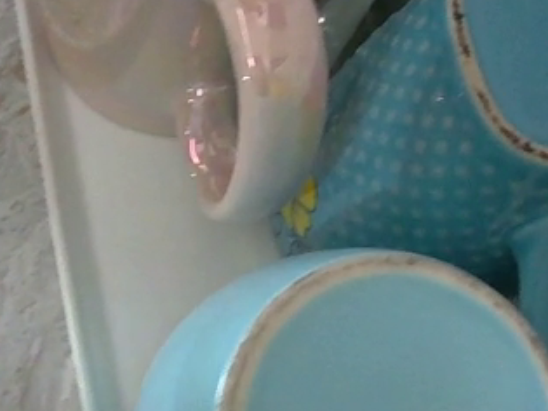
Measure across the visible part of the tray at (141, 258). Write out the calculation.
Actual size ~ 6.6 cm
Edges: (60, 277), (271, 240)
Size in the image = sqrt((271 - 60)**2 + (277 - 240)**2) = 214 px
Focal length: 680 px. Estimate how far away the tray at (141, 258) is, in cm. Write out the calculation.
Depth = focal length * actual size / size in the image = 680 * 6.6 / 214 = 21.0 cm
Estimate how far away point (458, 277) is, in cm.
11.1
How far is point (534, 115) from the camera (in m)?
0.125
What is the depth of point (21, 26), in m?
0.223
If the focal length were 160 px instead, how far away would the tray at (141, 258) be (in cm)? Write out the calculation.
Depth = focal length * actual size / size in the image = 160 * 6.6 / 214 = 4.9 cm
